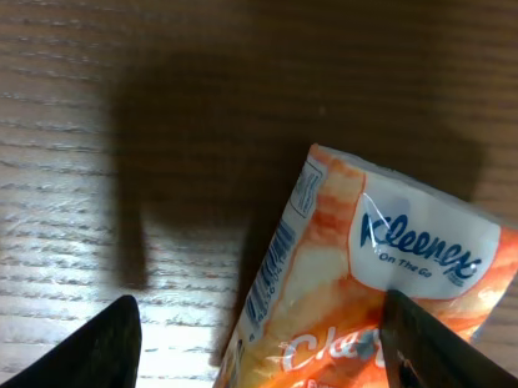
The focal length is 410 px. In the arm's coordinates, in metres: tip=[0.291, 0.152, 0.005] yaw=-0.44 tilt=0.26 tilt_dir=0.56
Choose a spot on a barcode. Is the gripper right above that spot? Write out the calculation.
Barcode: pixel (265, 285)
Going straight down, the gripper lands at: (253, 331)
Offset right in the image ≈ 0.003 m
Offset up in the image ≈ 0.009 m
Image right, in the arm's axes = (cos(yaw), sin(yaw)) = (cos(-0.44), sin(-0.44)) = (0.905, -0.426)
Image up, in the arm's axes = (-sin(yaw), cos(yaw)) = (0.426, 0.905)
Move = offset right · image right + offset up · image up = 0.003 · (0.905, -0.426) + 0.009 · (0.426, 0.905) = (0.007, 0.007) m
New position = tip + move = (0.291, 0.152) + (0.007, 0.007) = (0.298, 0.159) m
Length of the move = √(0.007² + 0.007²) = 0.010 m
Lined up (within 0.02 m)? 0.010 < 0.02, so yes
